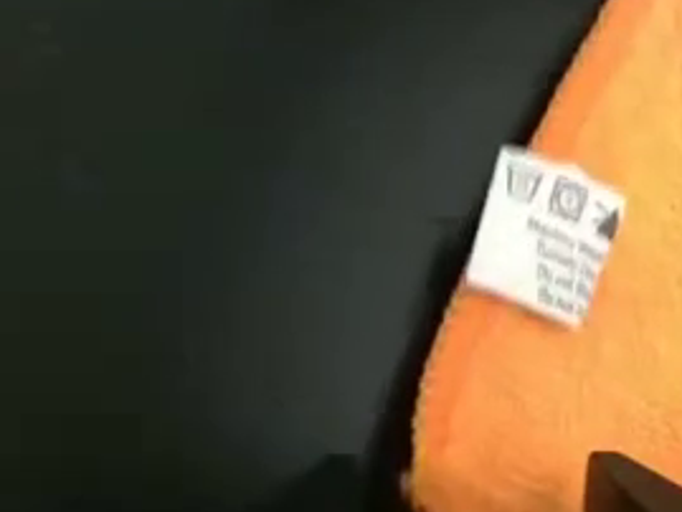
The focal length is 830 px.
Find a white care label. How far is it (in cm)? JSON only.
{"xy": [546, 236], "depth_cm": 11.8}
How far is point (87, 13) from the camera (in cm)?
12.2
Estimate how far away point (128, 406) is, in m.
0.109
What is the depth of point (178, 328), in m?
0.113
